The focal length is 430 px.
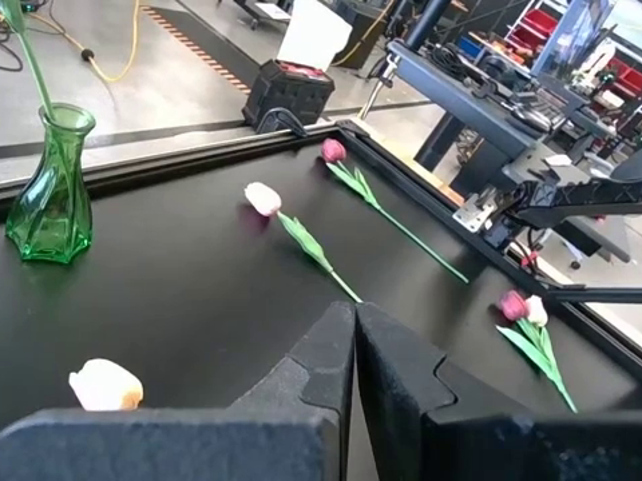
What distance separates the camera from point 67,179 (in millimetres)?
345

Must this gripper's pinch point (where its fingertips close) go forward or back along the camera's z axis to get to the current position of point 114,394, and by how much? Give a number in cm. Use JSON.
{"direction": "forward", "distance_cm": 18.6}

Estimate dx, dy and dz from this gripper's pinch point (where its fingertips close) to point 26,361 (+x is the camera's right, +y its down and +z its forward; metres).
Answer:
(-0.222, 0.067, 0.197)

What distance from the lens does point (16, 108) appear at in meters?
1.859

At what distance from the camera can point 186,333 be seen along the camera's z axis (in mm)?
383

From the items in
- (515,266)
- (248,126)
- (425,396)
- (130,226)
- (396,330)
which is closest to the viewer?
(425,396)

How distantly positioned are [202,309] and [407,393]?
371mm

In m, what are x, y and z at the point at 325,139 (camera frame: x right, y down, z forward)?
(0.009, -0.194, 0.836)

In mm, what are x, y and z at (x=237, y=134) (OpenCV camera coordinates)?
(-502, -638, 2600)

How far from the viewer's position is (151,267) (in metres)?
0.420

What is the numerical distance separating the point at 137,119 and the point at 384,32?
11.954 feet

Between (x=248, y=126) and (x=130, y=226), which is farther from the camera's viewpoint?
(x=248, y=126)

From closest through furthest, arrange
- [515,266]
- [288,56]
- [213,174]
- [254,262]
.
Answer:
1. [254,262]
2. [213,174]
3. [515,266]
4. [288,56]

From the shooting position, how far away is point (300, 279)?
0.506m

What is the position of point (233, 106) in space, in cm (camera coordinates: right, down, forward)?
(-57.8, -88.5, 285.2)

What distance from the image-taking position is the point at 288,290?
483mm

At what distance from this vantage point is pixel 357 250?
608 mm

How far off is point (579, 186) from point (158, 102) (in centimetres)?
236.4

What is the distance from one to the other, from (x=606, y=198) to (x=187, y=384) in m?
0.561

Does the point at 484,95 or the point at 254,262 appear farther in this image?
the point at 484,95

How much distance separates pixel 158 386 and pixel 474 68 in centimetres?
122.5

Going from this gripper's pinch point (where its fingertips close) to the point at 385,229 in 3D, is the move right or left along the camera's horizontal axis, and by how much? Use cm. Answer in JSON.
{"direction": "right", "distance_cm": 9.4}

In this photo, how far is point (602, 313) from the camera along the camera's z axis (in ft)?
2.616

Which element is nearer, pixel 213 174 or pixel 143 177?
pixel 143 177

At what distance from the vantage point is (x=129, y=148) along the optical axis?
202.9 centimetres

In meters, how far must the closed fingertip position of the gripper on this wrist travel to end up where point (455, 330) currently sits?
0.502
